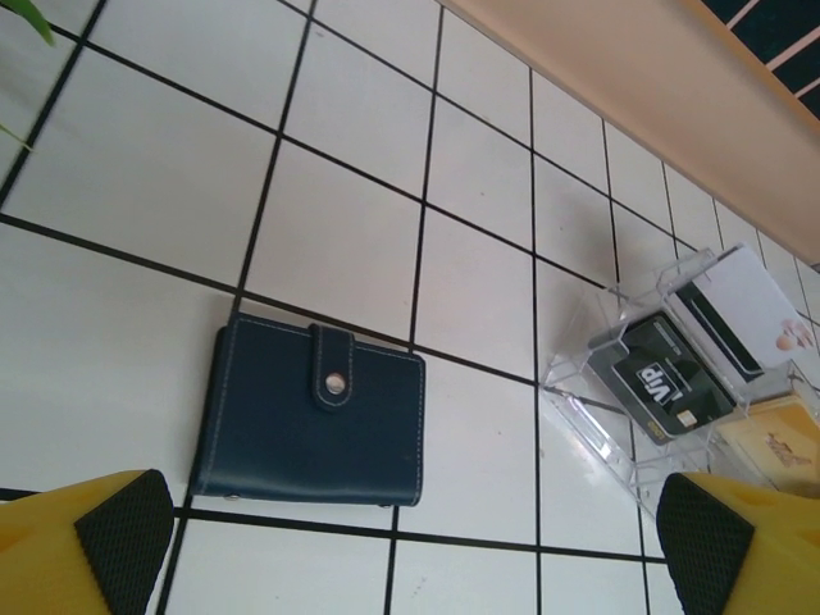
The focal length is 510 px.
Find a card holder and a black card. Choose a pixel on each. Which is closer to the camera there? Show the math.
Card holder: pixel (308, 428), depth ≈ 22.5 cm
Black card: pixel (660, 385), depth ≈ 34.6 cm
Compare the depths: 22.5 < 34.6
Answer: card holder
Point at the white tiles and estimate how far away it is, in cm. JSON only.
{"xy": [128, 167], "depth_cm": 23.4}
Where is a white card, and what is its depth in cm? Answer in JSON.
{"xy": [743, 301], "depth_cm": 33.8}
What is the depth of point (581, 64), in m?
0.489
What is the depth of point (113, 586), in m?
0.078
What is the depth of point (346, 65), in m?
0.332
